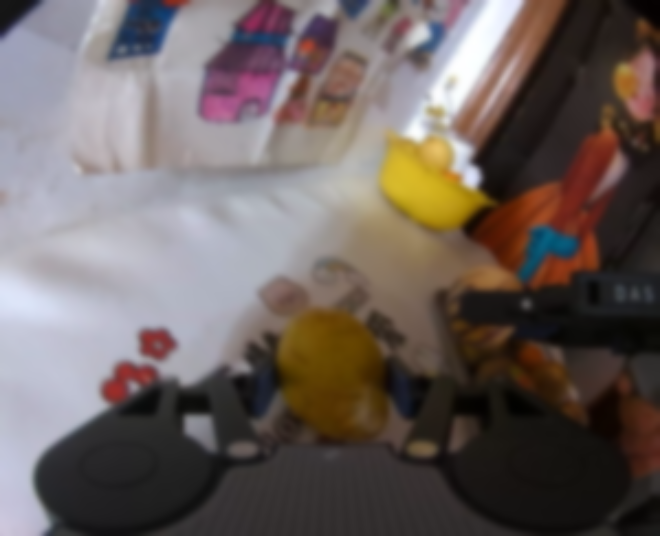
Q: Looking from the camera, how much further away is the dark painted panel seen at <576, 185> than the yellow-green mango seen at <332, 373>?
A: ~0.56 m
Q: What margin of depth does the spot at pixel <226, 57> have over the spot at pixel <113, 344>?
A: ~0.04 m
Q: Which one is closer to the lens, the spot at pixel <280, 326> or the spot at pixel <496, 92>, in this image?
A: the spot at pixel <280, 326>
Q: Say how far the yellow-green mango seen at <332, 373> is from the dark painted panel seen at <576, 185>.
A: ~0.99 m
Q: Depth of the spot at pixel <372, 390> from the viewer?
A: ~0.12 m
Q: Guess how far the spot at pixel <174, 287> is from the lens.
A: ~0.17 m
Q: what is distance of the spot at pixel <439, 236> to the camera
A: ~0.48 m
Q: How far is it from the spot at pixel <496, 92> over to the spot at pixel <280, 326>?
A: ~0.58 m
